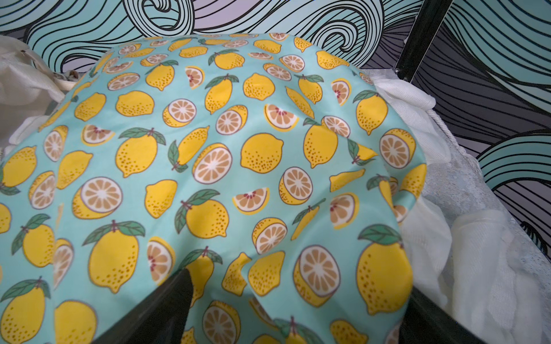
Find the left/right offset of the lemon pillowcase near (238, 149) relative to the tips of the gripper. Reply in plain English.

2.6 cm to the left to line up with the lemon pillowcase near (238, 149).

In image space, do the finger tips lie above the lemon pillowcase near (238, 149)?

No.

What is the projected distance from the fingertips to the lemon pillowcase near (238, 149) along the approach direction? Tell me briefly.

Around 3.6 cm forward.

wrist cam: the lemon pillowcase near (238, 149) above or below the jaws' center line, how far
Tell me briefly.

About 5.1 cm up.

